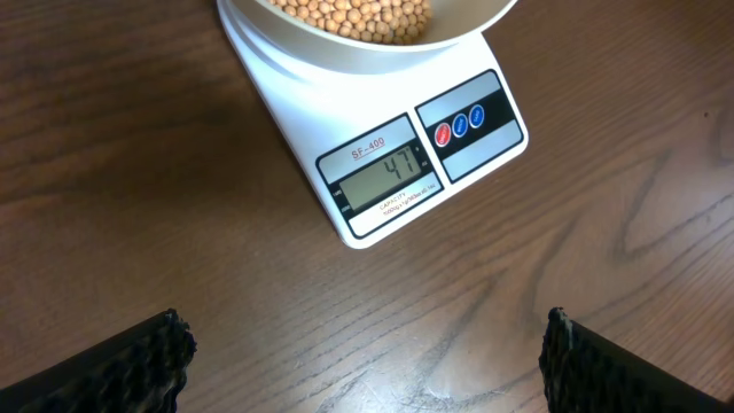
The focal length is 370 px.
[request] Distance of the spot at (x=489, y=297) from the lens?
[reply] In this image, the depth of the spot at (x=489, y=297) is roughly 25.6 cm.
[request] Distance of the spot at (x=29, y=271) from the lens?
[reply] In this image, the depth of the spot at (x=29, y=271) is roughly 19.3 cm.
[request] Distance of the spot at (x=705, y=373) from the lens?
[reply] In this image, the depth of the spot at (x=705, y=373) is roughly 29.4 cm.
[request] Distance of the spot at (x=637, y=104) from the lens?
[reply] In this image, the depth of the spot at (x=637, y=104) is roughly 30.9 cm.
[request] Distance of the spot at (x=450, y=250) from the lens?
[reply] In this image, the depth of the spot at (x=450, y=250) is roughly 25.3 cm.
